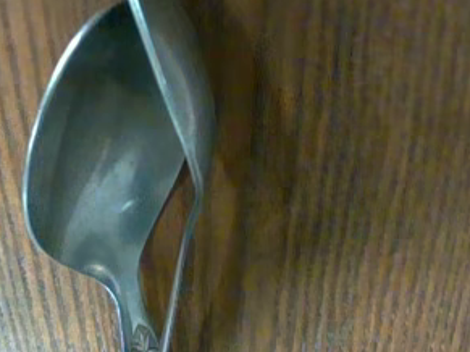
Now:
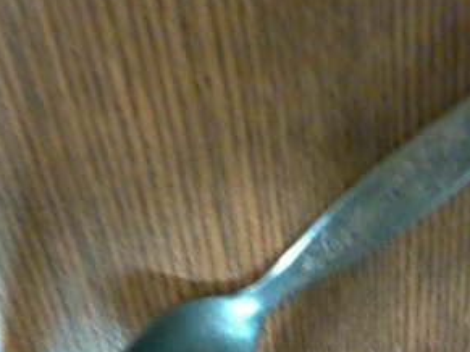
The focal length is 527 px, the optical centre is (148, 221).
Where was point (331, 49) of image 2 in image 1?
out of view
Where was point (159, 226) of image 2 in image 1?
out of view
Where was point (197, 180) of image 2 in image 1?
out of view
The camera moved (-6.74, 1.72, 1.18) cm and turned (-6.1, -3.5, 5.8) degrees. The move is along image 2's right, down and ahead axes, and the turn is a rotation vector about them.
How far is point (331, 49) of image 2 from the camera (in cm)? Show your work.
Match in image 1: out of view, so can't triangulate
Depth ≈ 7.5 cm
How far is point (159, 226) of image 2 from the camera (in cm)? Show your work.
Match in image 1: out of view, so can't triangulate
Depth ≈ 8.5 cm
